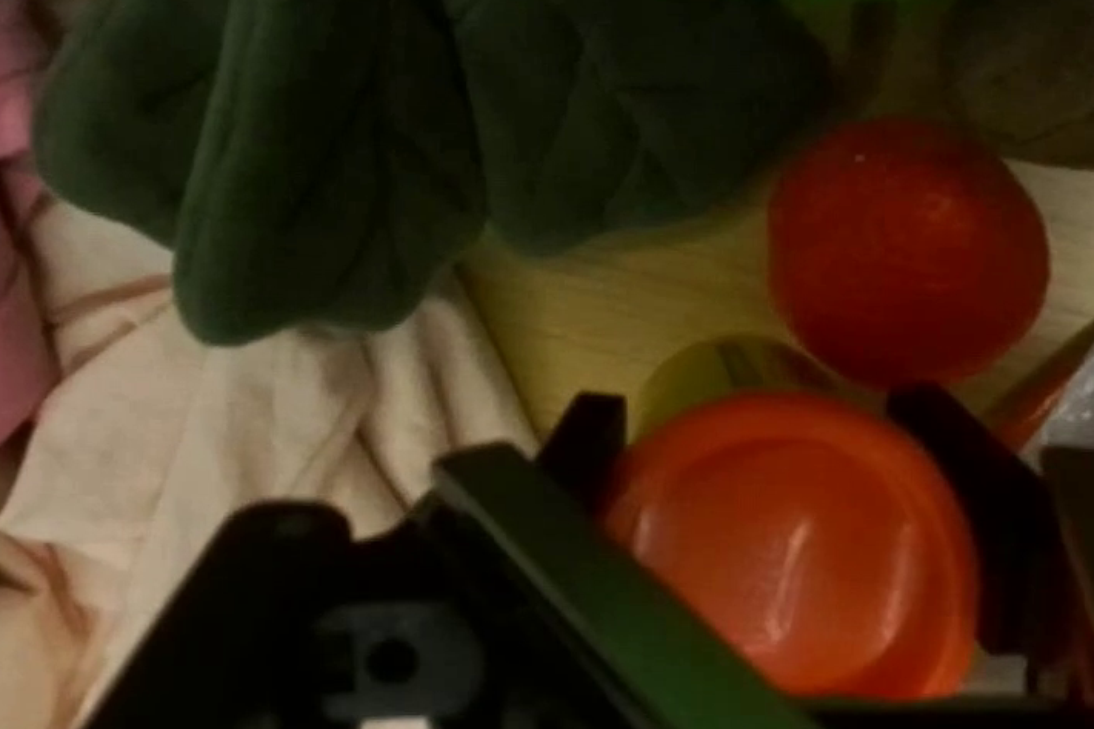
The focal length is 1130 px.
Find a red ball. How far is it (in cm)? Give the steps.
Location: (905, 246)
Edges: (768, 265), (1047, 238)
Apparent size = √((1047 - 768)² + (265 - 238)²) = 280 px
Actual size ≈ 4.4 cm
Depth = focal length · actual size / apparent size = 1130 · 4.4 / 280 = 17.8 cm
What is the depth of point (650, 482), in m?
0.13
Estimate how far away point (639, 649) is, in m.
0.09
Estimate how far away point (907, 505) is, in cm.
12.5
